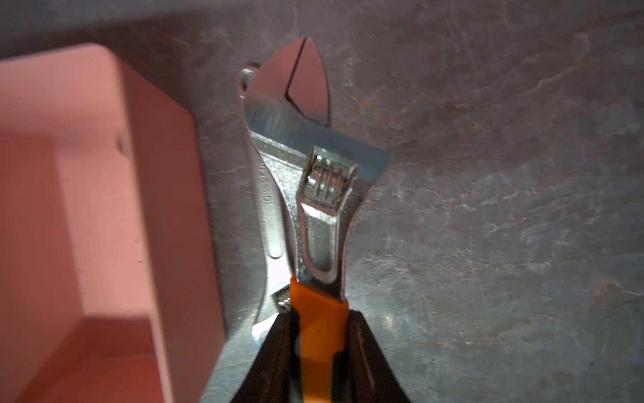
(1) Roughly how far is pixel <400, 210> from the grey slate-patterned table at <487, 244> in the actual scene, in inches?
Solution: 3.3 in
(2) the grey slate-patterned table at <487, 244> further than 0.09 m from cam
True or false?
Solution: true
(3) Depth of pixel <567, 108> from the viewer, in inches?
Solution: 7.6 in
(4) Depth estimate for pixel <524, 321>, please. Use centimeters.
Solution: 20.7 cm
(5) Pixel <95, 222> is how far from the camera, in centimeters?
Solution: 22.3 cm
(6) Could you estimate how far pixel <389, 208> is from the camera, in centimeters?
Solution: 20.8 cm
